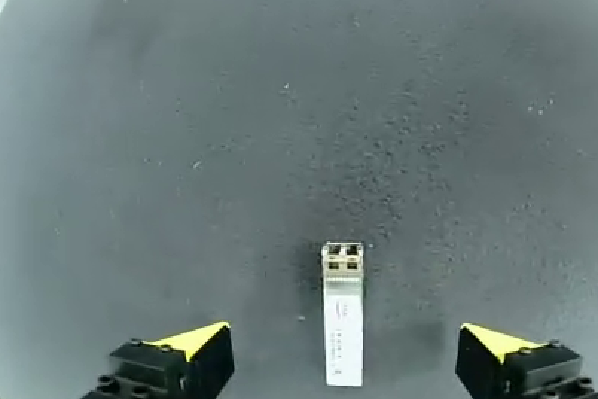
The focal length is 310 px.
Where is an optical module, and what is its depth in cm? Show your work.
Location: (342, 316)
Edges: (325, 314), (363, 314)
Size in the image = 363 - 325 = 38 px
Real size: about 1.3 cm
Depth = focal length * real size / size in the image = 310 * 1.3 / 38 = 10.6 cm
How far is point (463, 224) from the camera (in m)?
0.108
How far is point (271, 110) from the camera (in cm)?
11.1
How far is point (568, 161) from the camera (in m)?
0.105
